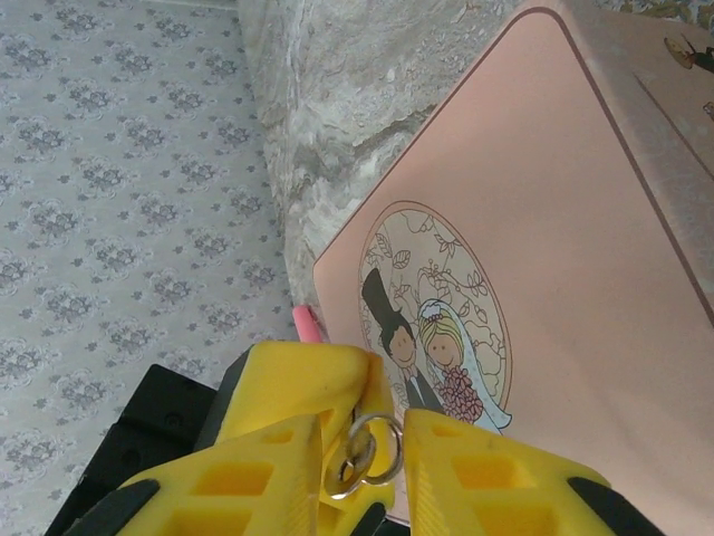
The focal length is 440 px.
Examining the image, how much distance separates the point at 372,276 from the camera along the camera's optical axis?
0.24m

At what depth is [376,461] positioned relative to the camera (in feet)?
0.33

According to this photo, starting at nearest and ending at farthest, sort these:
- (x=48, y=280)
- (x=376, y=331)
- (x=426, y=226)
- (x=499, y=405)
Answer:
(x=499, y=405), (x=426, y=226), (x=376, y=331), (x=48, y=280)

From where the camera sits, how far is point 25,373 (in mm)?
541

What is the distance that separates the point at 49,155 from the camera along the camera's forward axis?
58.0cm

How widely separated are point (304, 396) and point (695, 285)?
9.6cm

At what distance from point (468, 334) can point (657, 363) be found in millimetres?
75

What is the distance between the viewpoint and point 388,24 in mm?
332

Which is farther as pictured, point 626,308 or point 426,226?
point 426,226

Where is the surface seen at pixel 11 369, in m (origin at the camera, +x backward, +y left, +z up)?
(-0.535, 0.431, -0.126)

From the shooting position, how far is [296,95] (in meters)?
0.52

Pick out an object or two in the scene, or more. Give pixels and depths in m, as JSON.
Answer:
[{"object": "pink tin", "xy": [558, 280], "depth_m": 0.135}]

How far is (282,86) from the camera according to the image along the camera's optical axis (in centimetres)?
55.0

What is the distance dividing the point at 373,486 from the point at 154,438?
0.10m

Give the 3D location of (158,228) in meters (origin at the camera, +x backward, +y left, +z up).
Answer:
(-0.628, 0.290, 0.057)

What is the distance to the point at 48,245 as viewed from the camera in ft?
1.86

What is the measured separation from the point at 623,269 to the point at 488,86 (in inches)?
2.93

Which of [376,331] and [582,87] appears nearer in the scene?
[582,87]
